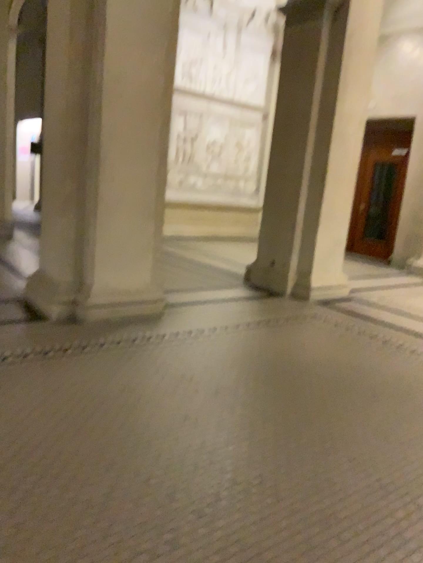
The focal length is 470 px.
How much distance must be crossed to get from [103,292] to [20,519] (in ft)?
7.62

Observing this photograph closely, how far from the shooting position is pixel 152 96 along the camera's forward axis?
3.79 metres

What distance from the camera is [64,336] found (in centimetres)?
340

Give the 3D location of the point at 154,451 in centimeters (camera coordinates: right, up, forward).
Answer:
(-25, -76, 206)

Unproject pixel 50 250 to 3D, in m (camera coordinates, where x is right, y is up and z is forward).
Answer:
(-1.26, 0.19, 3.74)

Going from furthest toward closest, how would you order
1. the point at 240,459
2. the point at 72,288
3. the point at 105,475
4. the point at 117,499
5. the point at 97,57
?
the point at 72,288
the point at 97,57
the point at 240,459
the point at 105,475
the point at 117,499

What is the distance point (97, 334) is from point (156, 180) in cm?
136

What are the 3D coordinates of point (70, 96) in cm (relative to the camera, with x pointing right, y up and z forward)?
(-106, 135, 358)

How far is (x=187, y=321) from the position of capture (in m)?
4.08

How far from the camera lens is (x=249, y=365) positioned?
3.20 m

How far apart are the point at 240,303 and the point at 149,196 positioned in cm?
154

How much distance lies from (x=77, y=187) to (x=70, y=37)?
110 centimetres

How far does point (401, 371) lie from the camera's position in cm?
334

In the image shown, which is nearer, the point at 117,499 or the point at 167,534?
the point at 167,534

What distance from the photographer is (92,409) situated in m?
2.38

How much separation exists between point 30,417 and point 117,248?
5.95 feet

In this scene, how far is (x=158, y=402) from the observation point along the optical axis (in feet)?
8.28

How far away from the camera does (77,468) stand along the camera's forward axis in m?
1.88

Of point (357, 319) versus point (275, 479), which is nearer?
point (275, 479)

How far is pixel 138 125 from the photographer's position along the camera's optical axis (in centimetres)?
372

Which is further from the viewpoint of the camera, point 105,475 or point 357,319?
point 357,319

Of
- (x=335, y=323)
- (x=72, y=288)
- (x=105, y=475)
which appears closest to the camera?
(x=105, y=475)

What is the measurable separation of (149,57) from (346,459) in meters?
3.15
